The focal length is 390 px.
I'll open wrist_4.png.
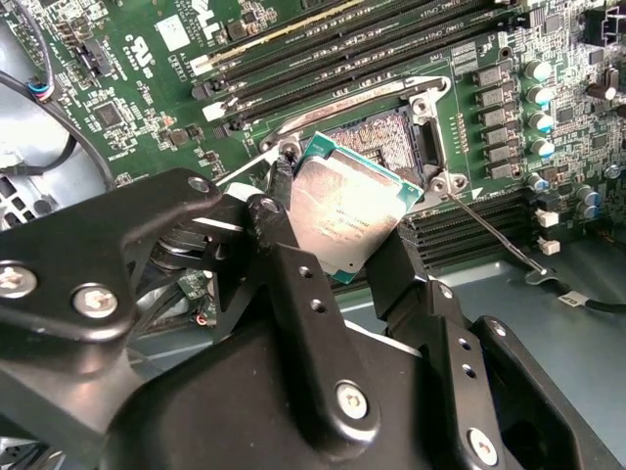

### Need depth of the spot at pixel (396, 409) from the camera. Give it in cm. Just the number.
7.3

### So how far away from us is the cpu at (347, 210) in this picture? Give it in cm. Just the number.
14.7

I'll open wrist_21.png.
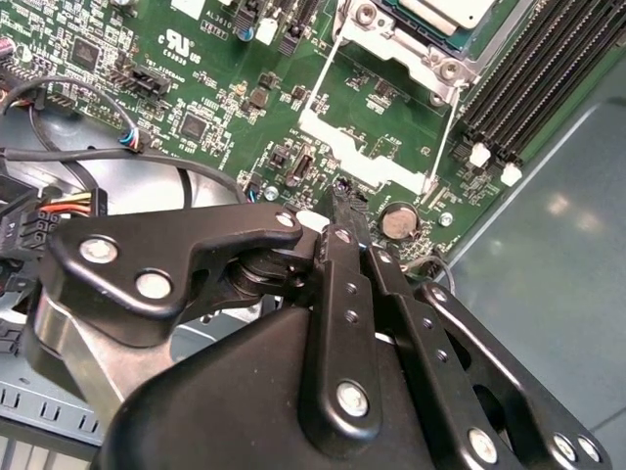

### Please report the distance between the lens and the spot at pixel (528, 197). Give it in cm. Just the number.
19.8

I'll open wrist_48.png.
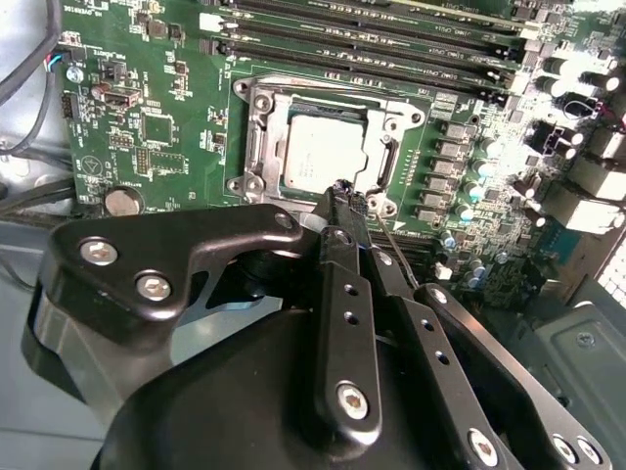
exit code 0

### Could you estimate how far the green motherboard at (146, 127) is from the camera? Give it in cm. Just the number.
21.4

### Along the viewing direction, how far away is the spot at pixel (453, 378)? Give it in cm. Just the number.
7.8

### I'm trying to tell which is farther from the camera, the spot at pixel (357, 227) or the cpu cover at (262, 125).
cpu cover at (262, 125)

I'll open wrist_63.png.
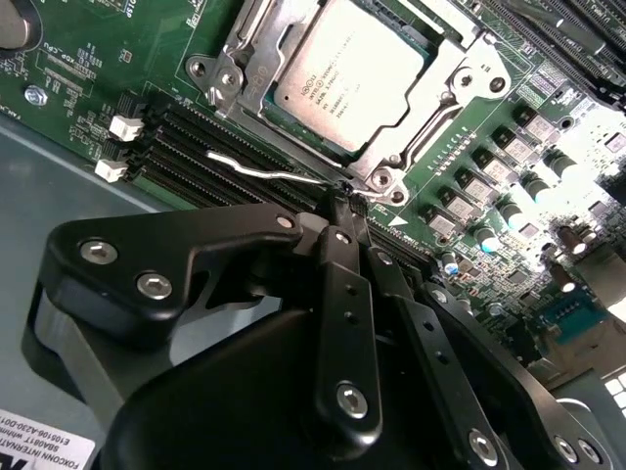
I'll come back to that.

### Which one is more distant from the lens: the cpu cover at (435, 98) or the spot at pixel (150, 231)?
cpu cover at (435, 98)

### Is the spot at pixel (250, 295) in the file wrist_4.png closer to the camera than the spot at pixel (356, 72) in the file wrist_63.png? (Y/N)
Y

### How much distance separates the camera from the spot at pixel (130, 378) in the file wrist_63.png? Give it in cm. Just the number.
6.5

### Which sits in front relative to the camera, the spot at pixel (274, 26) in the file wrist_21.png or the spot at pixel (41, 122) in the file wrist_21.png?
spot at pixel (274, 26) in the file wrist_21.png

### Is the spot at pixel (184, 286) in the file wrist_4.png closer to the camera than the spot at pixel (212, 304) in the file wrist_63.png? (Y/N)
N

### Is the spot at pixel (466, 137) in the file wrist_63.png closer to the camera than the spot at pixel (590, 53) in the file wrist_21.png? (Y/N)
Y

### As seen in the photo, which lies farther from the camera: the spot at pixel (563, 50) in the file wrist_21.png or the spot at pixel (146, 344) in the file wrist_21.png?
spot at pixel (563, 50) in the file wrist_21.png

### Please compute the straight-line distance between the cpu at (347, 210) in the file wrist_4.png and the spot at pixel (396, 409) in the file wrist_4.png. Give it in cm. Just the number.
8.5

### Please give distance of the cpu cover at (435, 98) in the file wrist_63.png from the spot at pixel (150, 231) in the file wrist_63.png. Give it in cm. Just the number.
10.7

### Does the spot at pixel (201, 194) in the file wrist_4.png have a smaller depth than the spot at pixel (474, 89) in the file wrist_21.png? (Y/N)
Y

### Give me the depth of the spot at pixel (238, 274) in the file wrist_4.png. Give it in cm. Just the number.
11.5

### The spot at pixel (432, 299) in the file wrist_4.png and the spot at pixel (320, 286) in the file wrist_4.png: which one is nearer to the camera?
spot at pixel (320, 286) in the file wrist_4.png

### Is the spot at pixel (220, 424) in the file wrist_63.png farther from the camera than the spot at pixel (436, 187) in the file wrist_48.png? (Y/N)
N

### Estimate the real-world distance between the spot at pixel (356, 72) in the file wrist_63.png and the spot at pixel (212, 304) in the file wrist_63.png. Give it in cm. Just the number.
9.1

